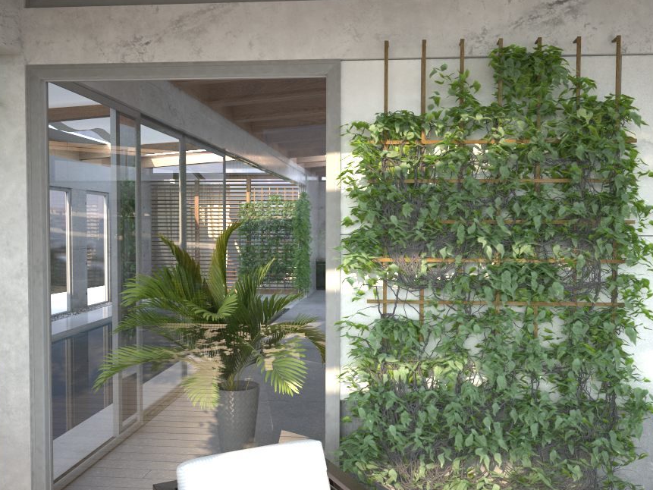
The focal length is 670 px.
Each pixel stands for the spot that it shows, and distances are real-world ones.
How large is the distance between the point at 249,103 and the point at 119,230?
1.06 meters

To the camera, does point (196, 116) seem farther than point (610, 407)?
Yes

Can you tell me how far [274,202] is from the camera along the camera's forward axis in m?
3.83

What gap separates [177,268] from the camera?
3.90 metres

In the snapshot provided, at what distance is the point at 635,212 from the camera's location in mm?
3460

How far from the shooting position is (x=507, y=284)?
11.4 feet

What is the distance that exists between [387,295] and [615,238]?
4.05 feet

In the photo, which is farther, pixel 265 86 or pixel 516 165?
pixel 265 86

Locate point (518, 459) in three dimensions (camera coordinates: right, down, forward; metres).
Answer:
(1.02, 1.14, 3.54)

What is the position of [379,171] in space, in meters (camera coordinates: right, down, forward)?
(0.29, -0.39, 3.62)

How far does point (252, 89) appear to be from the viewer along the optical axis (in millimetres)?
3829

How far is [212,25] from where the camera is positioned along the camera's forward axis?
378 cm

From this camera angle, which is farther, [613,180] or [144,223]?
[144,223]

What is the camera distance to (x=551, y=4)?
3597 mm

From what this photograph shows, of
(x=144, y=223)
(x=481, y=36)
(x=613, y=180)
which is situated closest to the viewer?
(x=613, y=180)

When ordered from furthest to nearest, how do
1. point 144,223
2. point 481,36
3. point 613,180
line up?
point 144,223
point 481,36
point 613,180

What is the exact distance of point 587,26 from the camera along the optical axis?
3.58m

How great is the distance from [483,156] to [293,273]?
4.04 feet

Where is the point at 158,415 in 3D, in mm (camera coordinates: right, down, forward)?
(-986, 997, 3938)

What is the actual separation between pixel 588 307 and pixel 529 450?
81 centimetres

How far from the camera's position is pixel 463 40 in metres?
3.55

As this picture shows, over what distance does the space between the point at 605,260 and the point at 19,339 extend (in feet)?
10.9

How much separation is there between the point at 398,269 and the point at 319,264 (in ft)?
1.72
